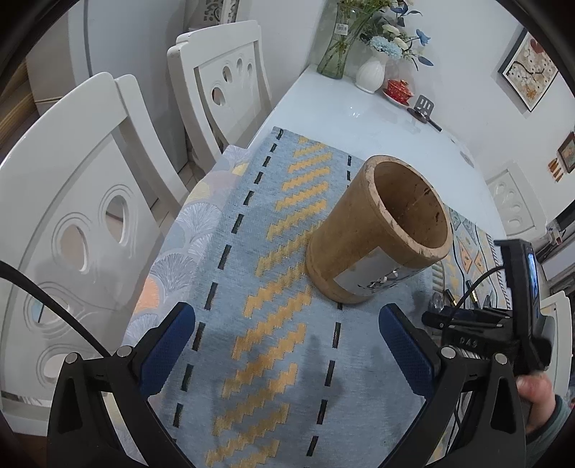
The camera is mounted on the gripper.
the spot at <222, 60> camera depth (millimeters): 295
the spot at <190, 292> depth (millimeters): 183
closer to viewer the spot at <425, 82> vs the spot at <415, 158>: spot at <415, 158>
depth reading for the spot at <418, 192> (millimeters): 167
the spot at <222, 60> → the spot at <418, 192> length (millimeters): 395
